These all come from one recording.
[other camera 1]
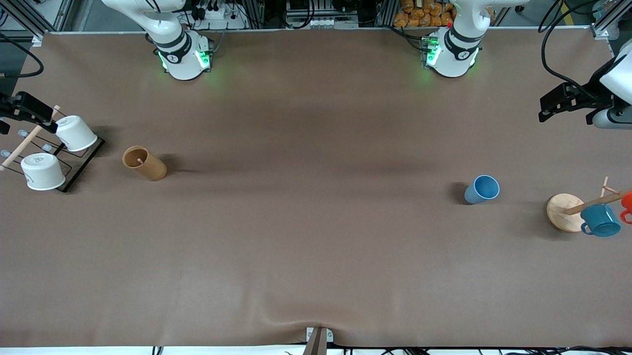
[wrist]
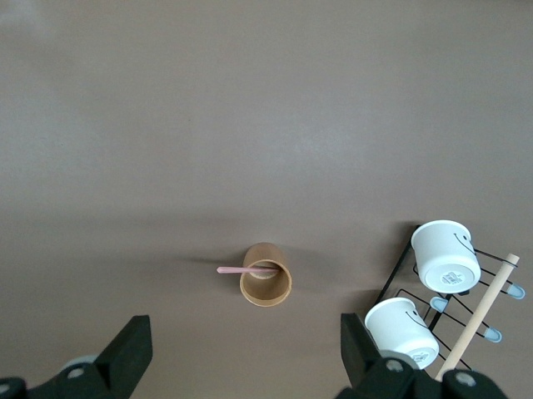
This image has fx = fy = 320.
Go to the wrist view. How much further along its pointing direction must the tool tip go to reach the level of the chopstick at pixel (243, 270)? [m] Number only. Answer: 0.324
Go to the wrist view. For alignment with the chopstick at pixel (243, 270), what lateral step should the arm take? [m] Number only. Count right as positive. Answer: -0.024
